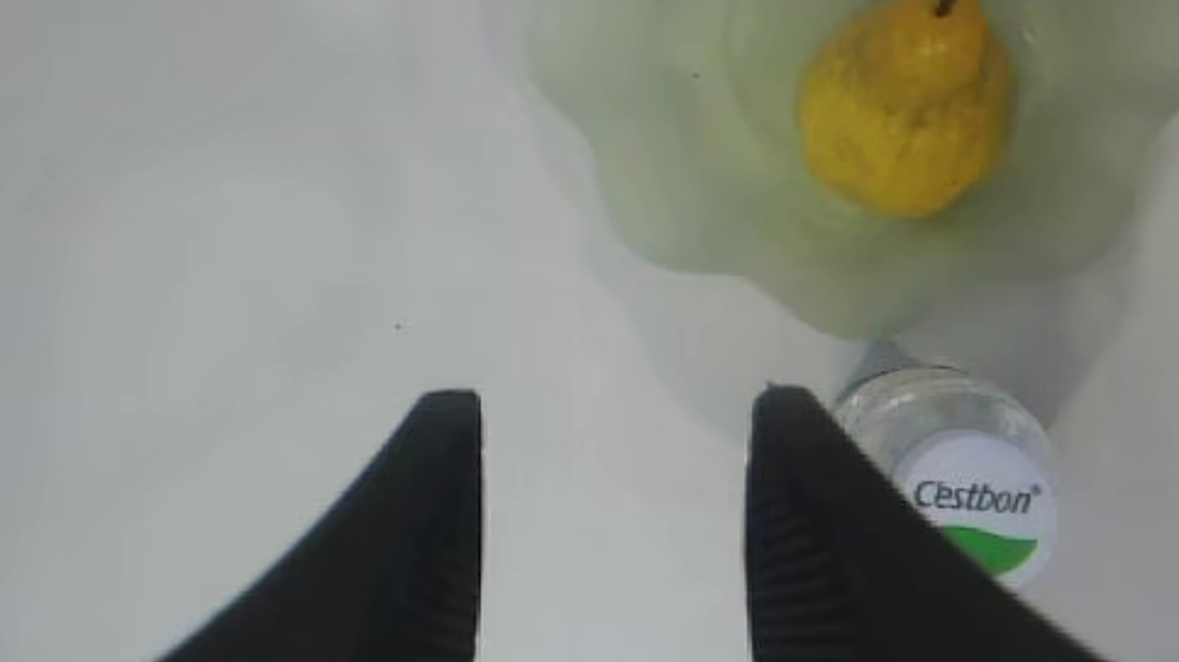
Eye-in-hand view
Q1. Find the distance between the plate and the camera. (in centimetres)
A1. 43.4 centimeters

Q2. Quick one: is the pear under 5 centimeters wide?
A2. no

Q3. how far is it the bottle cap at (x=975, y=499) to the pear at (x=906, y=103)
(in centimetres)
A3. 15.3 centimeters

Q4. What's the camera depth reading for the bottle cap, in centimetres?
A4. 23.8 centimeters

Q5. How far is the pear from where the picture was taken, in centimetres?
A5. 36.4 centimeters

